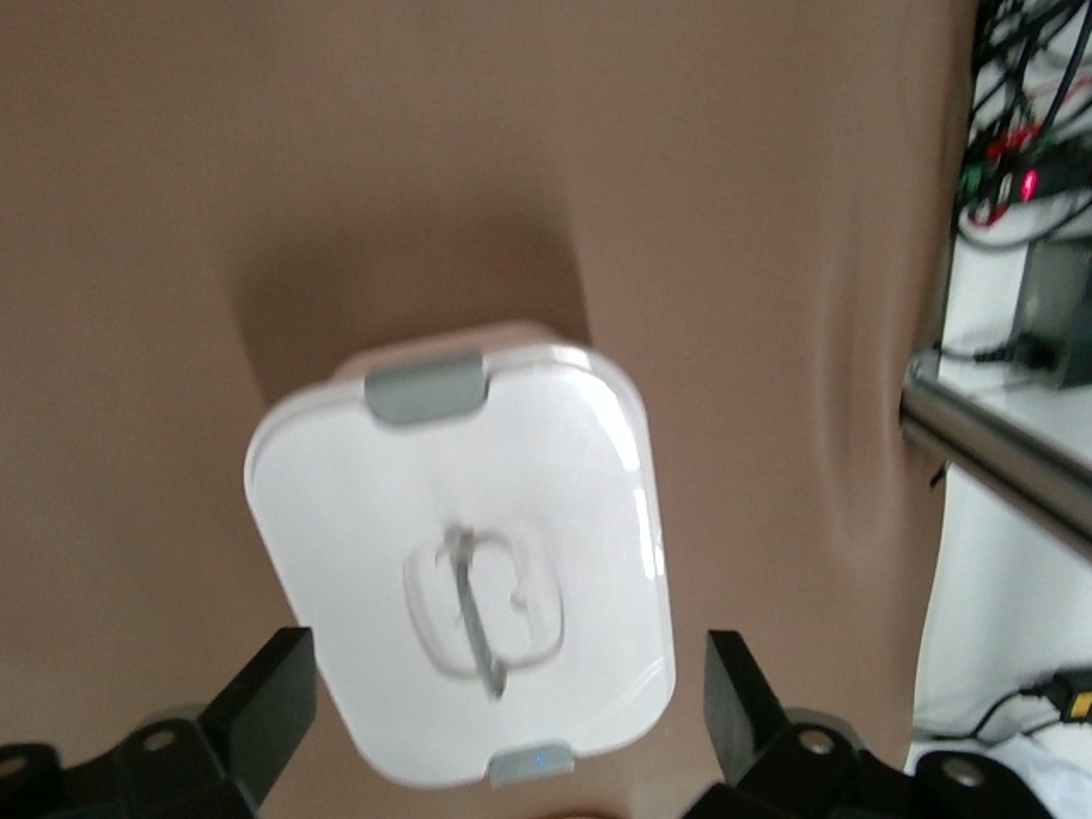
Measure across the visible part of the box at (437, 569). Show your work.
Real span ≈ 23.3 cm
Edges: (286, 592), (661, 536)
Span in pixels = √((661 − 286)² + (592 − 536)²) = 379 px
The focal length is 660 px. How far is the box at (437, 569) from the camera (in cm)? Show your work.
Depth = focal length × real span / span in pixels = 660 × 23.3 / 379 = 40.6 cm
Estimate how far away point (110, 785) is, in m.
0.099
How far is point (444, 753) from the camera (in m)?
0.470
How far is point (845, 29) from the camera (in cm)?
45.3
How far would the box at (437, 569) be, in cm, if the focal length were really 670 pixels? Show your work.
Depth = focal length × real span / span in pixels = 670 × 23.3 / 379 = 41.2 cm
